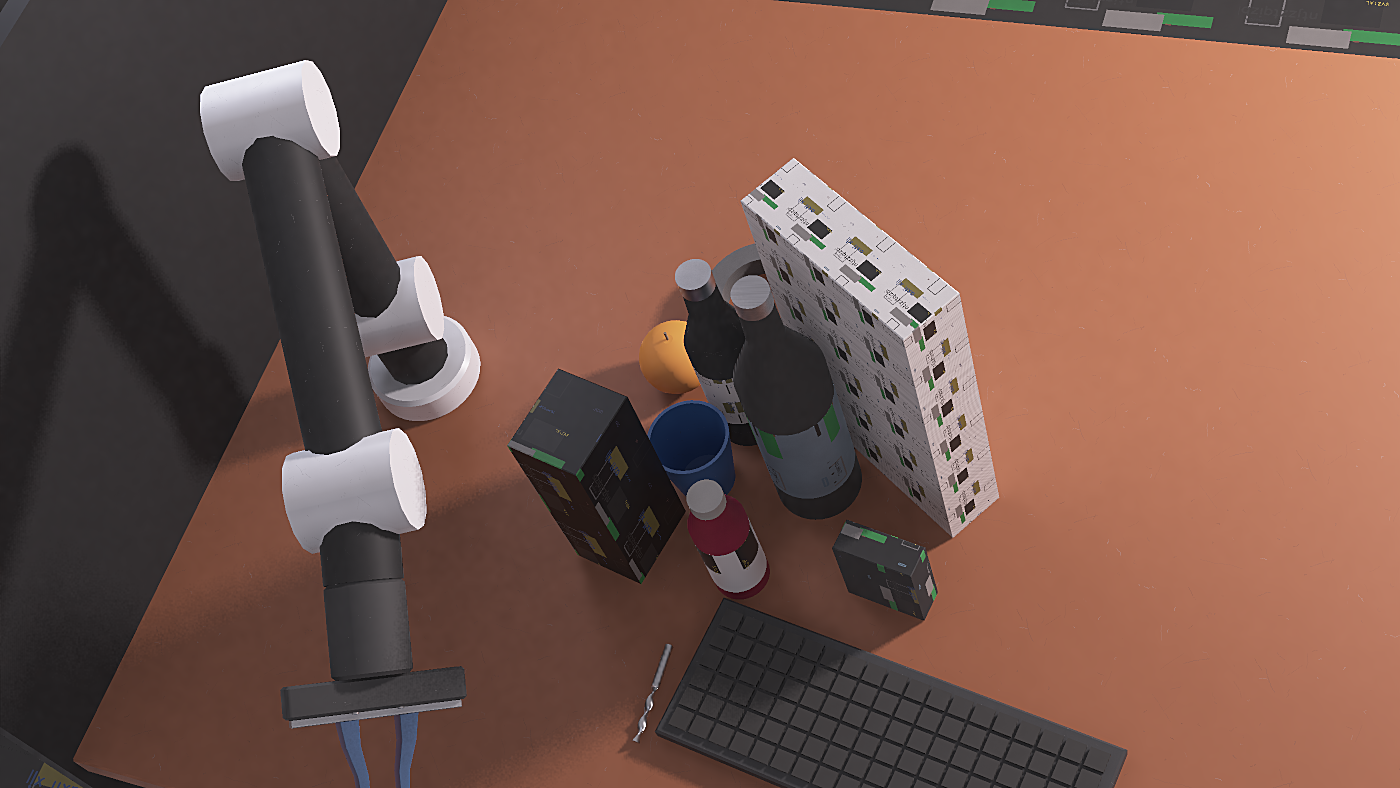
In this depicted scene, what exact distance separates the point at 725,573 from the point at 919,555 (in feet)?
0.557

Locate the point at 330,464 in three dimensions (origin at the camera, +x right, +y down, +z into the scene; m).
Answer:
(-0.276, 0.053, 1.373)

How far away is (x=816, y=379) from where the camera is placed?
144.2 centimetres

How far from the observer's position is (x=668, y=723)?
1513mm

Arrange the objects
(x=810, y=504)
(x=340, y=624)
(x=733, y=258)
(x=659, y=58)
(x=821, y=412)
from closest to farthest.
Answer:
(x=340, y=624), (x=821, y=412), (x=810, y=504), (x=733, y=258), (x=659, y=58)

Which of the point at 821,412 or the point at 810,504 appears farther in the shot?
the point at 810,504

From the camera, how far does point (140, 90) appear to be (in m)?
1.582

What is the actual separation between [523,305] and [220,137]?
41.9 centimetres

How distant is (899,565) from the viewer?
1462 millimetres

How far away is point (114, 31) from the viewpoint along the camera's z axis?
1.539 m

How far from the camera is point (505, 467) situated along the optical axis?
1700mm

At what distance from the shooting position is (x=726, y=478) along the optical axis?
1607mm

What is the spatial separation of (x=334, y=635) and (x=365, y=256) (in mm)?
369

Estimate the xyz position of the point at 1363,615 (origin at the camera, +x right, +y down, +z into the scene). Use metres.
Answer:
(0.522, 0.174, 1.444)

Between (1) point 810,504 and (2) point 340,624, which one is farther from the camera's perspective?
(1) point 810,504

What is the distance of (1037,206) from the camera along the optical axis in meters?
1.714

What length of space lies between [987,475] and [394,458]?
0.492m
